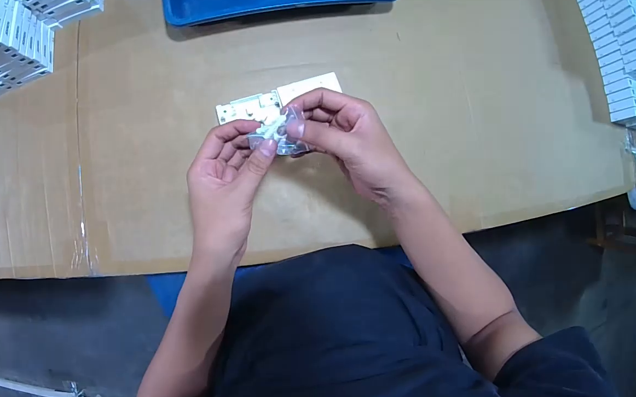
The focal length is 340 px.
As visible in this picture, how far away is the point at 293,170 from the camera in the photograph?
461 mm

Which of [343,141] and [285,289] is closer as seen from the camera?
[343,141]

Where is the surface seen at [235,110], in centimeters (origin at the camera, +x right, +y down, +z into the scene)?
(-11.1, -12.1, 44.0)

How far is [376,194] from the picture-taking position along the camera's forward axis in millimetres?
349

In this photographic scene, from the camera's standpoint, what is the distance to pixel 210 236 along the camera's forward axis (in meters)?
0.308

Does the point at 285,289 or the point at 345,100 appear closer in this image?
the point at 345,100

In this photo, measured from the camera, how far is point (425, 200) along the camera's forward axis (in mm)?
343

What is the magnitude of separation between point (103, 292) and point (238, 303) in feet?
3.576

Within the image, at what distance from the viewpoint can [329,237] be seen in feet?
1.511

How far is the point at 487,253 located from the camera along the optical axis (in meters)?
0.992

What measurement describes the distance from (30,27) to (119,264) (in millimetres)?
415

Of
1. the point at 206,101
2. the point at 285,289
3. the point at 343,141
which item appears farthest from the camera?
the point at 206,101

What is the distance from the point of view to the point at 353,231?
0.467 meters

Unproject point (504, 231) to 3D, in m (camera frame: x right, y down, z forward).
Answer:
(0.647, 0.108, 1.030)

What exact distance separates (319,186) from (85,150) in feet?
1.183

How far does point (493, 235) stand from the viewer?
986 mm

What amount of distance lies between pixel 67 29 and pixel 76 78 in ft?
0.352

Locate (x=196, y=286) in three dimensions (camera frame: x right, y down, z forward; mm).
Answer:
(-119, 89, 314)

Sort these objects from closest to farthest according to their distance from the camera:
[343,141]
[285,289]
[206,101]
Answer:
[343,141] → [285,289] → [206,101]

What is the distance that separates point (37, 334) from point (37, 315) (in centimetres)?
9.3

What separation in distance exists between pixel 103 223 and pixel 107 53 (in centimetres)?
27.6

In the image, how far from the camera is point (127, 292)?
115.8 cm
